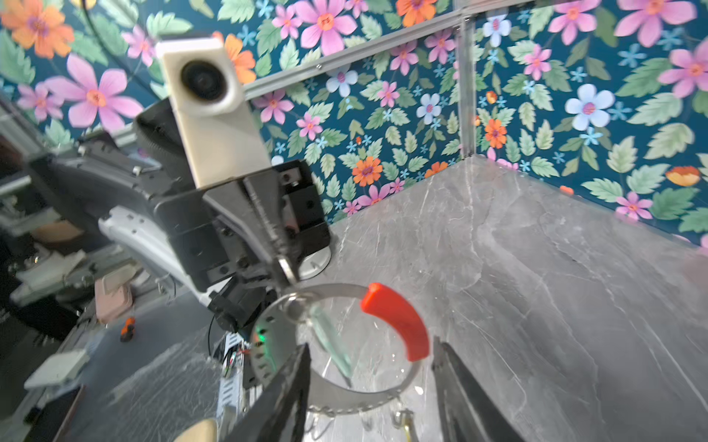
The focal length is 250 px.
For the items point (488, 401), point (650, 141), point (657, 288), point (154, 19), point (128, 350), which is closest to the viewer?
point (488, 401)

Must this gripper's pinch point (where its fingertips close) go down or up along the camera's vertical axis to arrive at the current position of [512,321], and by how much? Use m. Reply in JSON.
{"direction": "down", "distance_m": 0.119}

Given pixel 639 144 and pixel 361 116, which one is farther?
pixel 361 116

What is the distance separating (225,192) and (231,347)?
19.05 inches

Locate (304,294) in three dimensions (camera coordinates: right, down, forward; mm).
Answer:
(-31, 35, 115)

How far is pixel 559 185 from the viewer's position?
65.2 centimetres

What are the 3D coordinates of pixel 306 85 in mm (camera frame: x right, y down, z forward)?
(-171, -316, 654)

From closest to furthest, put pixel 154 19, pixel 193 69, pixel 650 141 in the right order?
pixel 193 69
pixel 650 141
pixel 154 19

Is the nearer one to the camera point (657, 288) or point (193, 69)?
point (193, 69)

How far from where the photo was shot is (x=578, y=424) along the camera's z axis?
0.992ft

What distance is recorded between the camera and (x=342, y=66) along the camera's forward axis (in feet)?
2.188

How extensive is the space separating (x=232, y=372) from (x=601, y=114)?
0.864 m

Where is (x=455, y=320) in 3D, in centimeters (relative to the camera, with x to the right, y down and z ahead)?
(14.9, 17.7, 44.0)

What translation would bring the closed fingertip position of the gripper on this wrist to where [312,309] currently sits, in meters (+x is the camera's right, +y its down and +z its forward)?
(-0.026, -0.008, 0.021)

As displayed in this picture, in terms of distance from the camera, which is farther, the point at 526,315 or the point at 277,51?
the point at 277,51

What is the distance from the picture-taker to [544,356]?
36.5cm

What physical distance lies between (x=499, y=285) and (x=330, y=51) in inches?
25.42

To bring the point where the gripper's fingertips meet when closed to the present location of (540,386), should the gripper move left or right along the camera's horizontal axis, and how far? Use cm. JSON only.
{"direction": "right", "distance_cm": 23.1}

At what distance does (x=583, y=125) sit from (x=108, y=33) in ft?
3.251

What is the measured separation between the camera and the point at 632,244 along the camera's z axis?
462mm

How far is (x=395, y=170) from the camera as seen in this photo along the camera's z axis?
86.3cm

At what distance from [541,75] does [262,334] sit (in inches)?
29.39

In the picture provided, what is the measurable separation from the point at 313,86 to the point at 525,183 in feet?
2.040

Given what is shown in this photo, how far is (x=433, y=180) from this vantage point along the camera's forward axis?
2.649ft

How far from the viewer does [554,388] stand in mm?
334

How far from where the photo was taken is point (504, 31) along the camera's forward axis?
0.634 m

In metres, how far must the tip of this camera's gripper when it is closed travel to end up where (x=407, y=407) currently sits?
0.341
